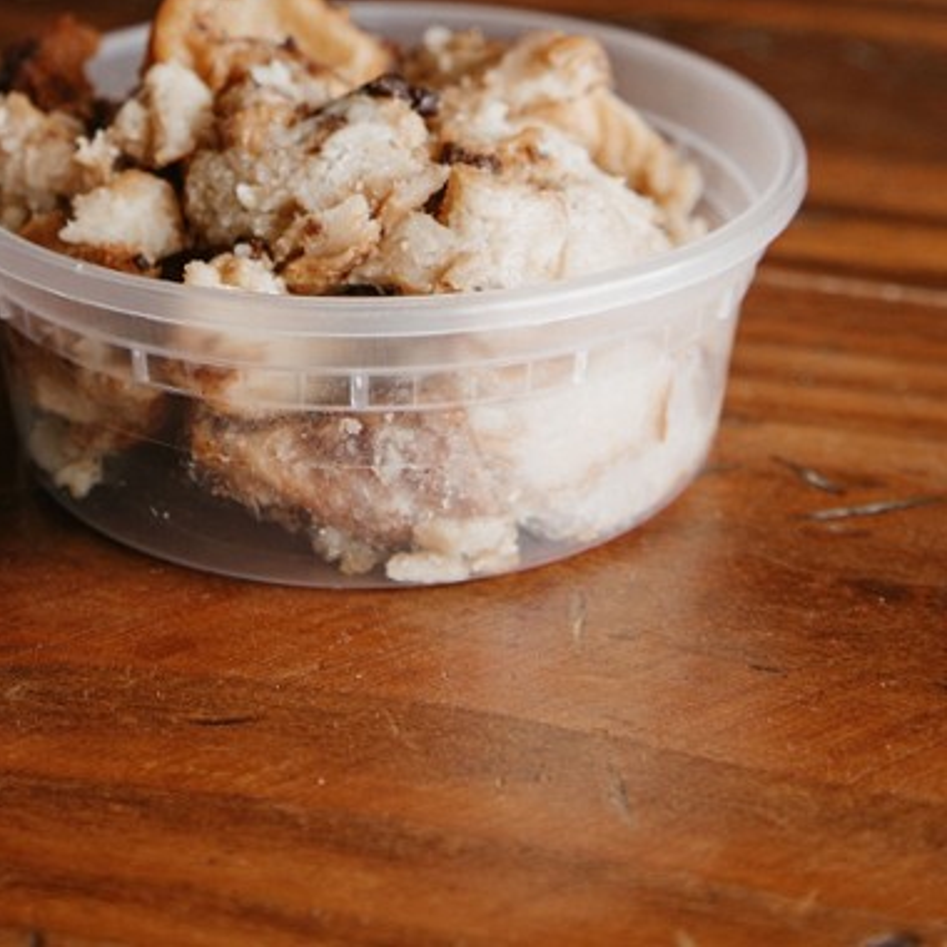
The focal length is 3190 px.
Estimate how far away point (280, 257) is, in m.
0.429
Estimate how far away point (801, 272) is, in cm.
54.2
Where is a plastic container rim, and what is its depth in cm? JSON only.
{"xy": [387, 307], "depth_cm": 41.4}
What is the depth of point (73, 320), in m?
0.433
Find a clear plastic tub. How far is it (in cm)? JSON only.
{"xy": [387, 370], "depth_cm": 41.9}
